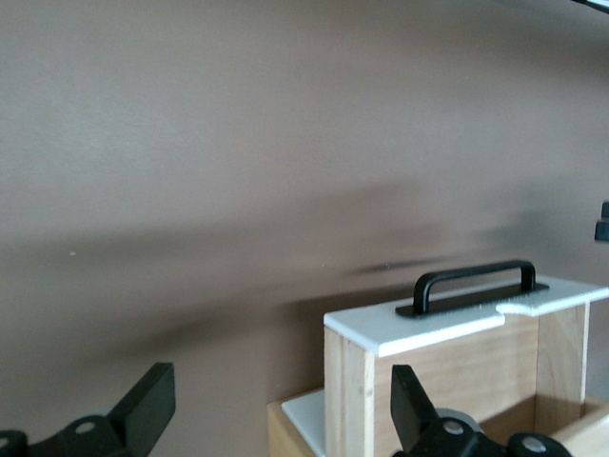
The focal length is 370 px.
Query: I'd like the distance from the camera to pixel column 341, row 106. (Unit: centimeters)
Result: Estimated at 41.0 centimeters.
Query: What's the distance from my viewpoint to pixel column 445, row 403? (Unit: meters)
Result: Its depth is about 0.409 meters.
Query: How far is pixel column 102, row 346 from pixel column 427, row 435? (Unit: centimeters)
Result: About 32.0 centimeters, straight-line.
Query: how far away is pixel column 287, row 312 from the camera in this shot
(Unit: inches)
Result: Roughly 16.4 inches from the viewpoint.
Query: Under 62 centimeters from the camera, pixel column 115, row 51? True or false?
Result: True.
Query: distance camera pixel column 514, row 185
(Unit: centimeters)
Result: I'd estimate 56.1 centimeters.
